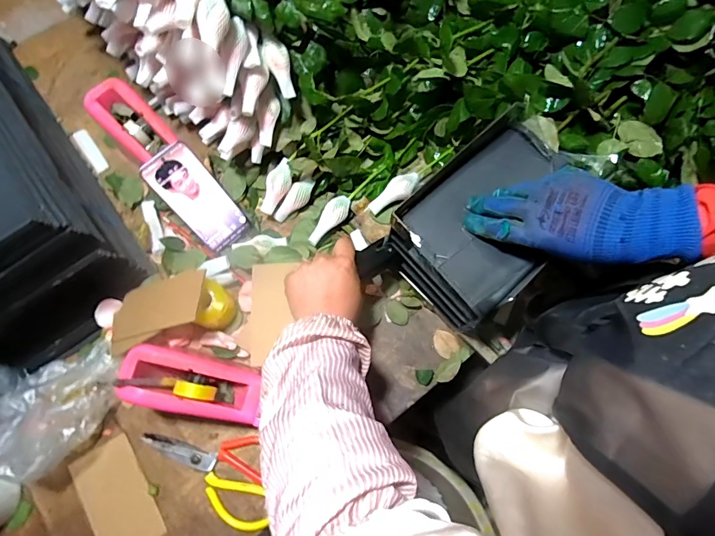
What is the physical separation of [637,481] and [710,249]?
0.821 ft

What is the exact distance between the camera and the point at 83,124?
717 millimetres

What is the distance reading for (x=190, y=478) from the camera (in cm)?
54.0

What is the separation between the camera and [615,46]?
0.567 m

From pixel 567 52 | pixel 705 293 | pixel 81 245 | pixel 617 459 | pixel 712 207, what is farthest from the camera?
pixel 567 52

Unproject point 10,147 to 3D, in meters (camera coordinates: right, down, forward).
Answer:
(-0.371, -0.129, 0.445)

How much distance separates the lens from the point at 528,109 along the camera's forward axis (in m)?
0.528

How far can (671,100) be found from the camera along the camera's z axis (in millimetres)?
509

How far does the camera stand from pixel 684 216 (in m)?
0.356

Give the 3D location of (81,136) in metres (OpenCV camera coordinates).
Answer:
(-0.455, -0.217, 0.687)

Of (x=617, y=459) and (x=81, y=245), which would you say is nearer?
(x=617, y=459)

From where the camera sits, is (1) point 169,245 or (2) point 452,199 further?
(1) point 169,245

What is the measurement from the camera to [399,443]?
939 mm

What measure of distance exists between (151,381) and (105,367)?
0.306ft

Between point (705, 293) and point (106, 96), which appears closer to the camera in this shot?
point (705, 293)

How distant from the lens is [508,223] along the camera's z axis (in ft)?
1.410

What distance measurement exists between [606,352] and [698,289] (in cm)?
6.6

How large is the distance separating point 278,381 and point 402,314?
10.25 inches

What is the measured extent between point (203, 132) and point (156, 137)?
0.280ft

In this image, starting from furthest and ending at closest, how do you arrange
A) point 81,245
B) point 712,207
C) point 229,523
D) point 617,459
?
1. point 229,523
2. point 81,245
3. point 712,207
4. point 617,459

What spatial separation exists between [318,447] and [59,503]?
1.486 feet

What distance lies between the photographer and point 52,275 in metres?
0.470

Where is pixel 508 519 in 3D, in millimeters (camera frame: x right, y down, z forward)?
(89, 148, 245)
